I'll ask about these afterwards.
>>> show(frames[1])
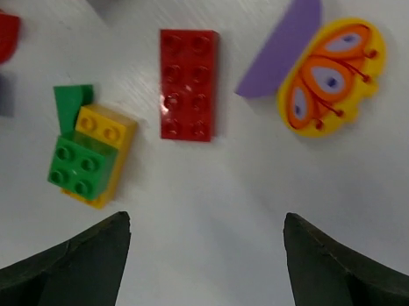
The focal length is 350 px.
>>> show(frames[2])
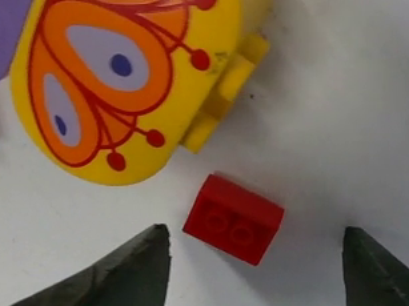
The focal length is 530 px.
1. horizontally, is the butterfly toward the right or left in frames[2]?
Left
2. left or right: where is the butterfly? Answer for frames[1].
Right
